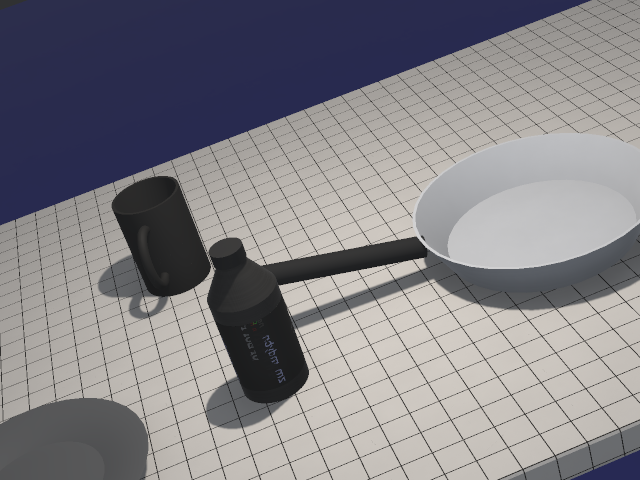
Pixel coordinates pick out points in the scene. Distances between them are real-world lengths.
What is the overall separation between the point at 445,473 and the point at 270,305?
0.208 meters

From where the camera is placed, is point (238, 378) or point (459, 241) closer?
point (238, 378)

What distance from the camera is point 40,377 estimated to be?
1.133 metres

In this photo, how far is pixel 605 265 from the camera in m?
1.017

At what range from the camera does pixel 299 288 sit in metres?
1.140

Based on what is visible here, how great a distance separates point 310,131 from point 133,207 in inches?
12.50

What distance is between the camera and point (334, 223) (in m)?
1.228

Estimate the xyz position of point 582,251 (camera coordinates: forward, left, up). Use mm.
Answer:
(1053, -249, -11)

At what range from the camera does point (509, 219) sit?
1.133 m

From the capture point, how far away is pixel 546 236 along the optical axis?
1.090m

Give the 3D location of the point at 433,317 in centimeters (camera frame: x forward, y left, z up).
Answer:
(103.8, -10.6, -7.2)

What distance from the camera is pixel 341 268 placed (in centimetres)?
105.9

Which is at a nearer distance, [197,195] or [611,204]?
[611,204]

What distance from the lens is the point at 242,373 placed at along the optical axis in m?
0.988

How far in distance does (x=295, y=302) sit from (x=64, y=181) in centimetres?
239.2

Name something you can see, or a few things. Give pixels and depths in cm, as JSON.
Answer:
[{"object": "mug", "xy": [161, 236], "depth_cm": 115.6}]

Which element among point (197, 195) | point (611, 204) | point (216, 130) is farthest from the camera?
point (216, 130)

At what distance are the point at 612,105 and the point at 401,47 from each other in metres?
2.297
